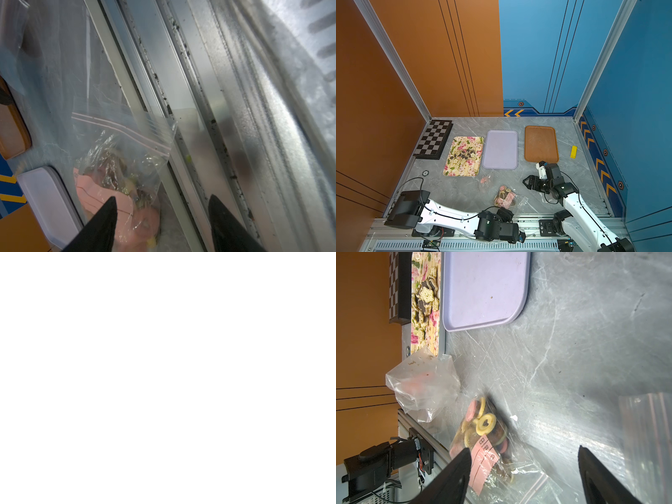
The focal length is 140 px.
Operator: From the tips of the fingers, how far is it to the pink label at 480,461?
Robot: about 115 mm
